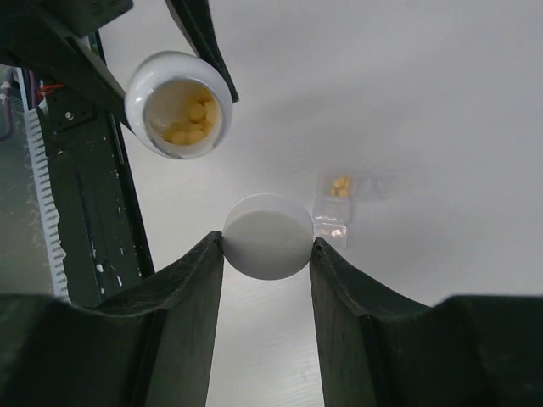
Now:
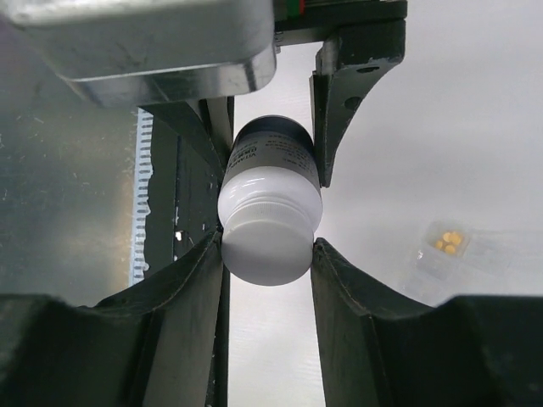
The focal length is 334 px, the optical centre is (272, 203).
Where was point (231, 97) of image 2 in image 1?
[116, 124]
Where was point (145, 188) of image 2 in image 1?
[56, 234]
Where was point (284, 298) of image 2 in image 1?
hidden
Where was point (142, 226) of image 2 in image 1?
[61, 272]
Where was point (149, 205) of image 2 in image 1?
[64, 248]
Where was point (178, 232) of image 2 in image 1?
[99, 265]
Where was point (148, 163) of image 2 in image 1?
[53, 208]
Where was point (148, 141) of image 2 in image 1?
[48, 188]
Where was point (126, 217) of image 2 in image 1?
[44, 268]
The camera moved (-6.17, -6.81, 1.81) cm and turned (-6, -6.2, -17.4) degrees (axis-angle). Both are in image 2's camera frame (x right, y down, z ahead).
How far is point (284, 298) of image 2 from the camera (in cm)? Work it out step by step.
Match in image 1: hidden, so can't triangulate
Depth by eye ≈ 39.1 cm
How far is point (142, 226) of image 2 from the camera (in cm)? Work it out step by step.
Match in image 1: (61, 272)
Lens distortion: small
Corrected for the turn = (61, 272) rotated by (6, 6.2, 17.4) degrees = (104, 177)
Parallax in y = 177 - 226 = -49 px
Pixels from centre = 177 - 203 = -26 px
Depth = (focal length × move down - pixels from centre × move ahead) / parallax = (334 × (-6.81) - (-26) × 1.81) / (-49) = (-2274.54 - (-47.06)) / (-49) = -2227.48 / (-49) = 45.5 cm
